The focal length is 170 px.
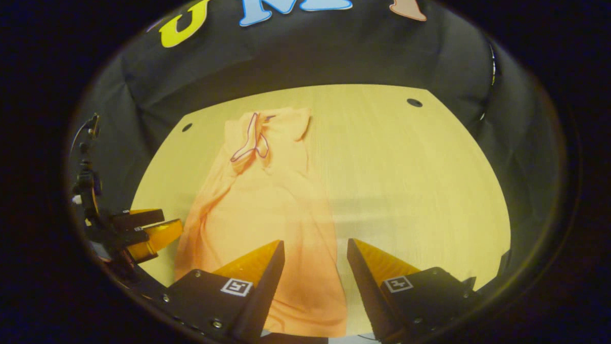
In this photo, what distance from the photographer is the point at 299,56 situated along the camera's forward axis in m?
0.433

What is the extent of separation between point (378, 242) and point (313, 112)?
400mm

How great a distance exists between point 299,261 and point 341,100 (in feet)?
1.611

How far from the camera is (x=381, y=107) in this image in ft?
1.341

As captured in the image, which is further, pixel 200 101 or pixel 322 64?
pixel 200 101

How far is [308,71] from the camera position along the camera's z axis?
492 millimetres

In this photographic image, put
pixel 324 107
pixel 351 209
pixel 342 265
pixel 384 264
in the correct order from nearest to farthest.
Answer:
pixel 384 264 < pixel 342 265 < pixel 351 209 < pixel 324 107

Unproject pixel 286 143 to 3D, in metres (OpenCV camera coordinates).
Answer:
(-0.042, -0.069, 0.346)

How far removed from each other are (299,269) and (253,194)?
16.4cm

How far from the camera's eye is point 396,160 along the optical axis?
0.287m

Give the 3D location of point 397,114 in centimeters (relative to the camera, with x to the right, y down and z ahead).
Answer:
(25.4, -18.5, 37.8)

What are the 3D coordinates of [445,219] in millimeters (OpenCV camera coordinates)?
(237, 90, 191)

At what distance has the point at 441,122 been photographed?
13.01 inches

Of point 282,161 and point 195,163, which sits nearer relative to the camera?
point 282,161

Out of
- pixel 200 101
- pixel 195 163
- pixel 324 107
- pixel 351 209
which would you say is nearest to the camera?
pixel 351 209

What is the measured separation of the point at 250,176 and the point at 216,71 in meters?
0.556

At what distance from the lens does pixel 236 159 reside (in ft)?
0.970

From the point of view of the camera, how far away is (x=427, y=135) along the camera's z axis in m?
0.311

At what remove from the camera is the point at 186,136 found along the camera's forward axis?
505mm

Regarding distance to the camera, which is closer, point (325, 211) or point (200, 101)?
point (325, 211)

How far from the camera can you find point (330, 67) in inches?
18.35

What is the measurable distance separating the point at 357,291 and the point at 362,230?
0.107m

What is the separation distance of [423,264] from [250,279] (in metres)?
0.242
